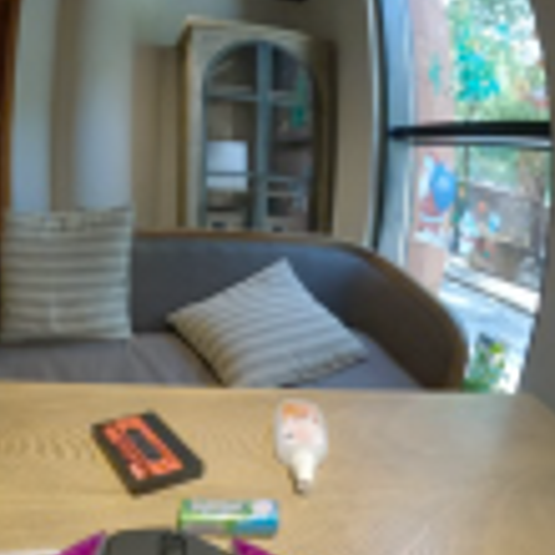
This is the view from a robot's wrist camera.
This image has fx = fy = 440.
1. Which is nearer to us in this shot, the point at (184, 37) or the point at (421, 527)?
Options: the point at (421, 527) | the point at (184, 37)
the point at (421, 527)
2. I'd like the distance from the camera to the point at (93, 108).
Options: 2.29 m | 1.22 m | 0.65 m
2.29 m
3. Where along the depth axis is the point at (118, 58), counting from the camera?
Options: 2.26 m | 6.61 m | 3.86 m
2.26 m
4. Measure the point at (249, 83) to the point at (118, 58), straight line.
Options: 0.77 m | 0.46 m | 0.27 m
0.77 m
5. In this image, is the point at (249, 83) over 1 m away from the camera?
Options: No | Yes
Yes
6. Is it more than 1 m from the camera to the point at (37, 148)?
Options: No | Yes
Yes
